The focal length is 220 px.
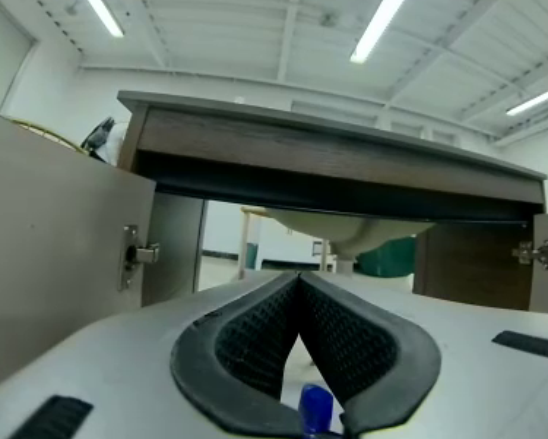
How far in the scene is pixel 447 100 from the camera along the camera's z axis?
8.975 ft

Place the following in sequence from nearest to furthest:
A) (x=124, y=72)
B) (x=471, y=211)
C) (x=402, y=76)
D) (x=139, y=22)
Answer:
(x=471, y=211), (x=139, y=22), (x=402, y=76), (x=124, y=72)

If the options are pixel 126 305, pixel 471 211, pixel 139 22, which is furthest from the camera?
pixel 139 22

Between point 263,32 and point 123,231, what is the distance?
9.851 feet

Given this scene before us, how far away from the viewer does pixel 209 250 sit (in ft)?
9.973

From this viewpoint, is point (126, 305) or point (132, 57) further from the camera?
point (132, 57)

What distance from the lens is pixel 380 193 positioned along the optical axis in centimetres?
23.8

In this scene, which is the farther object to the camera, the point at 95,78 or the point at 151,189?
the point at 95,78

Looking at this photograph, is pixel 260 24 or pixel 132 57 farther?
pixel 132 57

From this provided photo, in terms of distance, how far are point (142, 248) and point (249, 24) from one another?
2.930m

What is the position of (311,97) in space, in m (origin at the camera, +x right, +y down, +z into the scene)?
(0.604, -1.938, 3.123)

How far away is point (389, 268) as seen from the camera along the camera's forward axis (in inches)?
100.65

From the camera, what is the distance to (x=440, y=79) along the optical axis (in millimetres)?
2304

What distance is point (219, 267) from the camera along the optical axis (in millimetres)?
2637

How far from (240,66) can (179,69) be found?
0.992 m

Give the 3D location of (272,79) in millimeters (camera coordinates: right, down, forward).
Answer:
(-46, -2077, 2866)

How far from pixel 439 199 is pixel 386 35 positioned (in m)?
2.824

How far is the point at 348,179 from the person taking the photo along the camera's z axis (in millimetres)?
224

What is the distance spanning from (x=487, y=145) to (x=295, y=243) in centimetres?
460.2

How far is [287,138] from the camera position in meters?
0.215

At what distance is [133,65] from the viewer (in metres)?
2.738

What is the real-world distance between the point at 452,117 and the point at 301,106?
2.862m

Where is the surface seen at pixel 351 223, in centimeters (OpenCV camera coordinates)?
(13.5, 1.0, 37.8)
